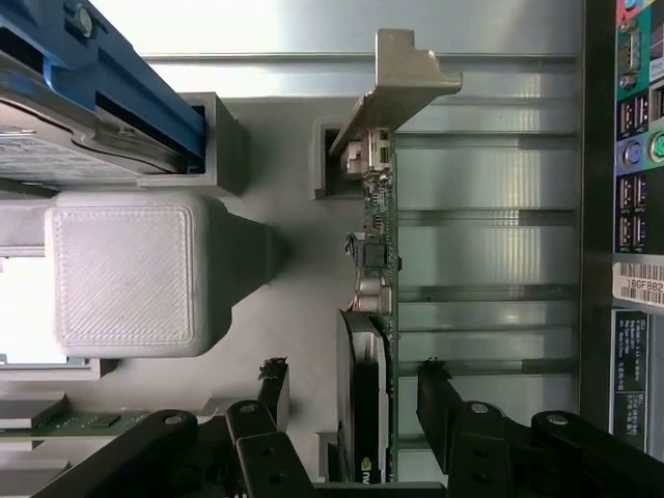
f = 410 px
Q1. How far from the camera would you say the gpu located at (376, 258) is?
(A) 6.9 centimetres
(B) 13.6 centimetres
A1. B

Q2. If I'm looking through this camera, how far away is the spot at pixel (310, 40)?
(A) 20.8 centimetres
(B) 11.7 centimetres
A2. A

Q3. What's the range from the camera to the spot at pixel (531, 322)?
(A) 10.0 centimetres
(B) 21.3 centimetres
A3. B

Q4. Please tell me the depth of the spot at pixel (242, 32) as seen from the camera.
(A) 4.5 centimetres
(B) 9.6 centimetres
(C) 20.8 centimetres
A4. C

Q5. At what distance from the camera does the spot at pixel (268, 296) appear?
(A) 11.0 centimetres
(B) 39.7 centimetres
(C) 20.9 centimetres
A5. C

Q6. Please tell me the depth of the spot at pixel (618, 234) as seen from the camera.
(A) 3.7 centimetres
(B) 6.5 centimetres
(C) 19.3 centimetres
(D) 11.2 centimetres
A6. C

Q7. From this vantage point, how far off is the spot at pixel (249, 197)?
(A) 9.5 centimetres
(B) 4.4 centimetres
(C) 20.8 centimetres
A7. C

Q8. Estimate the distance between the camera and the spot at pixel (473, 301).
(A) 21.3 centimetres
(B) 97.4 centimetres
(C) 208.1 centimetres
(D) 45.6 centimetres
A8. A

